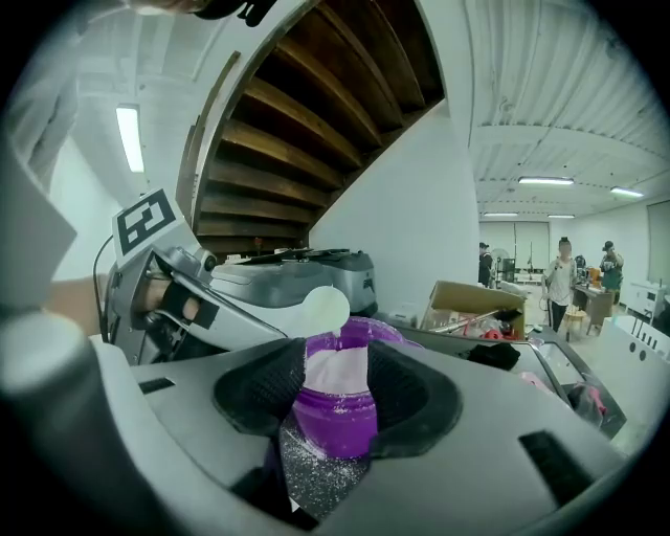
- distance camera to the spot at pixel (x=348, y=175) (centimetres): 152
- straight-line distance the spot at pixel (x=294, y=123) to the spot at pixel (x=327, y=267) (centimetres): 98
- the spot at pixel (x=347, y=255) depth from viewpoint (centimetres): 114
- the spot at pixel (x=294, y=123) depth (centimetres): 78
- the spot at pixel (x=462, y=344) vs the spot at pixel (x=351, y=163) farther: spot at pixel (x=351, y=163)
